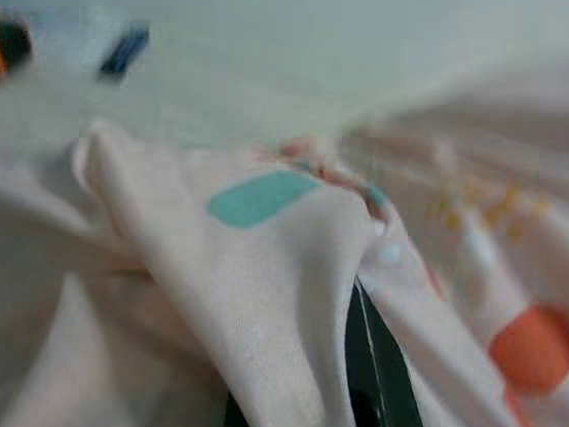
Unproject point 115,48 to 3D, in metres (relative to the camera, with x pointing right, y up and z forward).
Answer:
(-0.303, 0.296, 0.753)

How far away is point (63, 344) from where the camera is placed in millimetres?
83

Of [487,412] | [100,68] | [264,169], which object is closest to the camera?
[487,412]

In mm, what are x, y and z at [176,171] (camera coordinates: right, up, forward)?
(-29, 11, 114)

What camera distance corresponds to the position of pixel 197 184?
0.357 ft

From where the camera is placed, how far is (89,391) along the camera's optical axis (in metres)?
0.077

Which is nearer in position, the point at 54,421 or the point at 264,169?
the point at 54,421

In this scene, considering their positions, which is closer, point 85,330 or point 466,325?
point 85,330

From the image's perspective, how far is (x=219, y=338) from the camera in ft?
0.224

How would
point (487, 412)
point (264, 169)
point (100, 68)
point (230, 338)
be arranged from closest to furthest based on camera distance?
point (230, 338)
point (487, 412)
point (264, 169)
point (100, 68)

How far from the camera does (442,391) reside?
9.6cm

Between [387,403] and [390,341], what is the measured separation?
1.1 cm

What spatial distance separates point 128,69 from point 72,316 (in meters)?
0.750

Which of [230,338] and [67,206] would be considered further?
[67,206]

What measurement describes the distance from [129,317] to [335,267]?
0.140ft

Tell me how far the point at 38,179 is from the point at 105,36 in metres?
0.780

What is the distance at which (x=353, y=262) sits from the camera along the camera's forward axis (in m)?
0.076

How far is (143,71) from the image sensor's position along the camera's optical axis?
2.492ft

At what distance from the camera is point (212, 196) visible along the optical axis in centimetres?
10.3

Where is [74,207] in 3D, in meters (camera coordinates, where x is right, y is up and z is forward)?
(-0.051, 0.001, 0.101)

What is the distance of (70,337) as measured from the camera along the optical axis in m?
0.084

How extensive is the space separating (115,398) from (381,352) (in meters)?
0.049

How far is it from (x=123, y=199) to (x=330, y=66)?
853 millimetres
